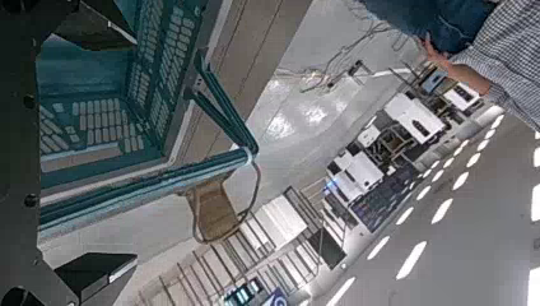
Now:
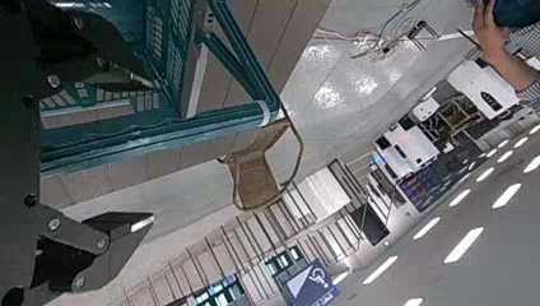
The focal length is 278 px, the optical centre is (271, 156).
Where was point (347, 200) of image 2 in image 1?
[304, 226]
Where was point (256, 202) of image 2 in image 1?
[215, 234]
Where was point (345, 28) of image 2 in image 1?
[294, 65]
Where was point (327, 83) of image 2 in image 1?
[280, 114]
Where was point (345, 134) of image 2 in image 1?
[299, 161]
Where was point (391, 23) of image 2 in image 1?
[333, 62]
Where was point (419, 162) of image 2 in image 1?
[367, 185]
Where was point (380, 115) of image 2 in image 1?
[329, 142]
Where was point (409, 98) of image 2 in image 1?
[354, 127]
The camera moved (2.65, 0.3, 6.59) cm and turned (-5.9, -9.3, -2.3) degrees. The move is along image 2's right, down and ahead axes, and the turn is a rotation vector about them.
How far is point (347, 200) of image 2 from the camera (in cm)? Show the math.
Match in image 1: (304, 226)
Lens distortion: small
Corrected for the turn = (304, 226) rotated by (5.9, 9.3, 2.3) degrees = (348, 200)
Parallax in x = 348 - 347 = 1 px, too small to triangulate
Depth by eye ~ 566.6 cm
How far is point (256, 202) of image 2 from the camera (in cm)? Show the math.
Match in image 1: (215, 234)
Lens distortion: small
Corrected for the turn = (215, 234) rotated by (5.9, 9.3, 2.3) degrees = (259, 201)
Parallax in x = 259 - 256 = 3 px, too small to triangulate
Depth by eye ~ 193.8 cm
